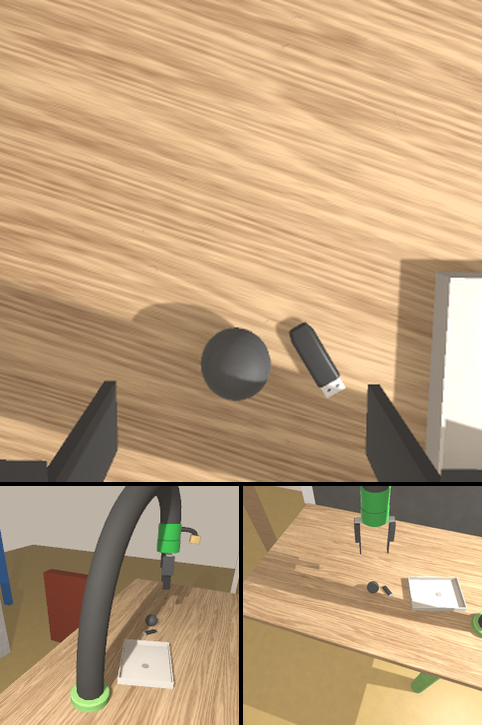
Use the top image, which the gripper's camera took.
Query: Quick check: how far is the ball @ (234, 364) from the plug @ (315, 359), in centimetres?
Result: About 6.3 centimetres apart.
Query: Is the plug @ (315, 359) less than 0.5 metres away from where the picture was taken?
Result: yes
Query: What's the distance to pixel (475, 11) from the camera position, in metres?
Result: It's 0.279 metres away.
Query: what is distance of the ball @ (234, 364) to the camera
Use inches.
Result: 10.2 inches, roughly.
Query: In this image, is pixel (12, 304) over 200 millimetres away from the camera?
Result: yes
